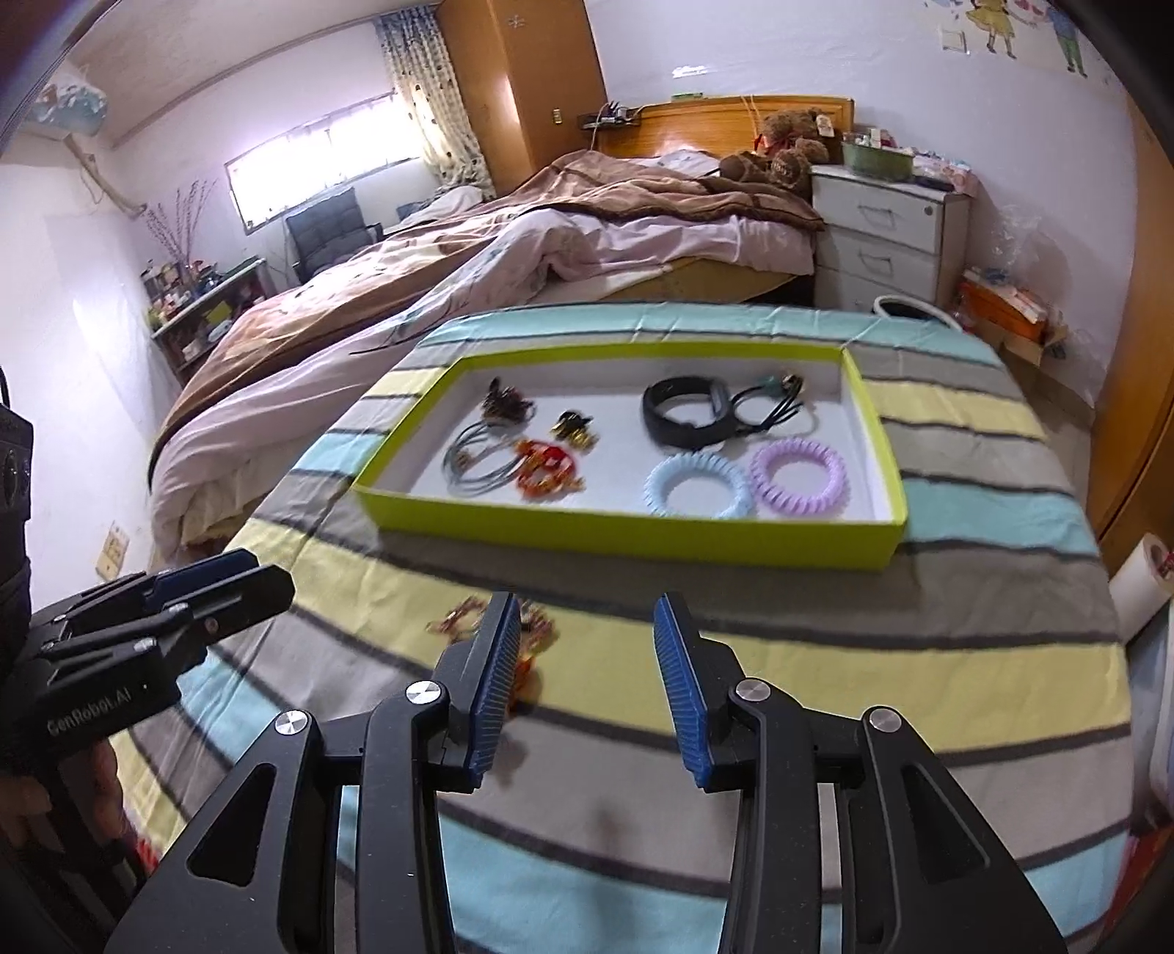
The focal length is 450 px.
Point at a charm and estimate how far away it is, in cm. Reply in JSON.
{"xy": [572, 432], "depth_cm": 26.8}
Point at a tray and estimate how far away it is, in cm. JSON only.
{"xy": [621, 531], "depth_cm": 19.2}
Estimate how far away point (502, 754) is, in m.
0.152
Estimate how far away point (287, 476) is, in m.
0.321
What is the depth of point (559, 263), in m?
0.801
